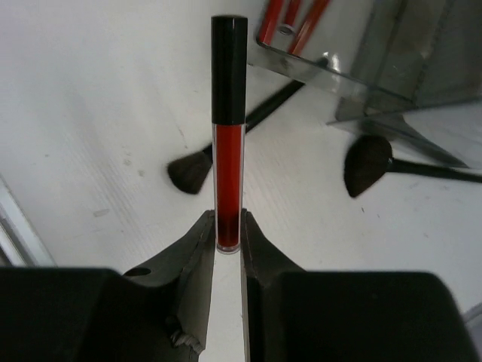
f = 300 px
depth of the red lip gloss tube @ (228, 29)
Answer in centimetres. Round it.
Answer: about 10 centimetres
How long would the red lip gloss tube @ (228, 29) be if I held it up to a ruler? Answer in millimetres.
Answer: about 103 millimetres
